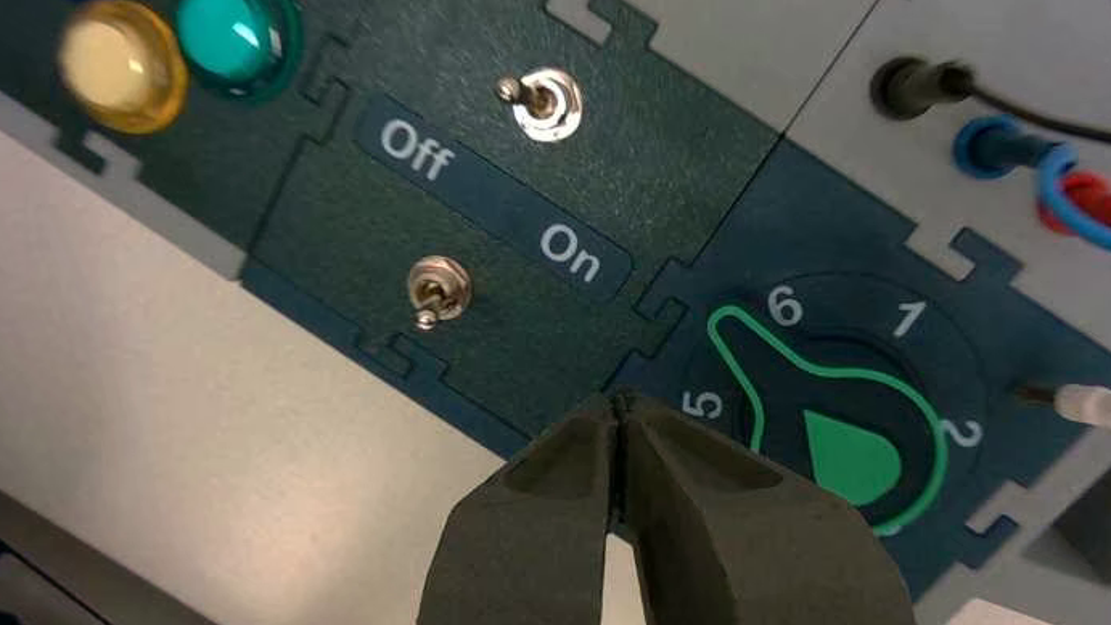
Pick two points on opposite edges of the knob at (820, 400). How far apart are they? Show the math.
Real size ≈ 6.1 cm
Edges: (706, 324), (943, 481)
Apparent size = √((943 - 706)² + (481 - 324)²) = 284 px
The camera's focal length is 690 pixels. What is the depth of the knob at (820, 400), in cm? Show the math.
Depth = focal length × real size / apparent size = 690 × 6.1 / 284 = 14.8 cm
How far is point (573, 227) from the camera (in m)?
0.169
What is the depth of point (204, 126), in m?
0.178
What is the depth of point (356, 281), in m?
0.181
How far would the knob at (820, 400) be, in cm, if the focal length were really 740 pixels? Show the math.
Depth = focal length × real size / apparent size = 740 × 6.1 / 284 = 15.9 cm
